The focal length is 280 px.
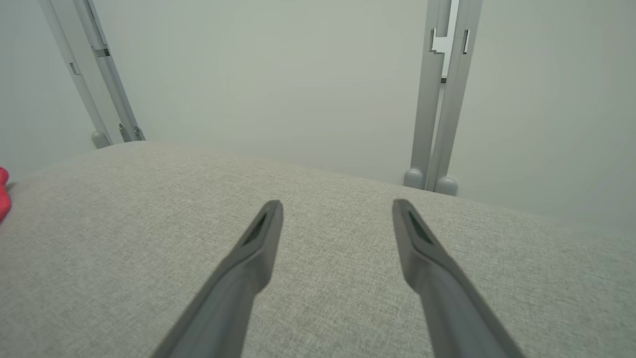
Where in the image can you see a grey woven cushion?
[80,299]

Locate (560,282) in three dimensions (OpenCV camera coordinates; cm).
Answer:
(15.8, 6.8, 17.0)

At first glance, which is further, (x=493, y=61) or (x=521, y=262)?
(x=493, y=61)

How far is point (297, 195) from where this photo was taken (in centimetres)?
28.3

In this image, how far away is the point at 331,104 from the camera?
0.626 metres

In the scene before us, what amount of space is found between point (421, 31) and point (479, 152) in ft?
0.791

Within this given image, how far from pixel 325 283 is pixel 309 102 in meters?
0.533

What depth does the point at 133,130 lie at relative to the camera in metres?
1.049

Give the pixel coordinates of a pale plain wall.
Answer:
(271,63)

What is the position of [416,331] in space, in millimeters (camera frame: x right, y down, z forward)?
(54, 83, 147)

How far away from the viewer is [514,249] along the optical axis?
201 millimetres

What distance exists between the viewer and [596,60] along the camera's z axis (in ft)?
1.213

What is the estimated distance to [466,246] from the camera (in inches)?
8.06

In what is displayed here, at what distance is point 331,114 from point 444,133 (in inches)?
9.65

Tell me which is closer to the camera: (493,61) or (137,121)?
(493,61)

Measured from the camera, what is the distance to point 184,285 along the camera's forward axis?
0.607ft

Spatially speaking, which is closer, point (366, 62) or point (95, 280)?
point (95, 280)

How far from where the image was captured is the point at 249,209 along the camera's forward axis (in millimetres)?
263

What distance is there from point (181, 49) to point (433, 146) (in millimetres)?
707
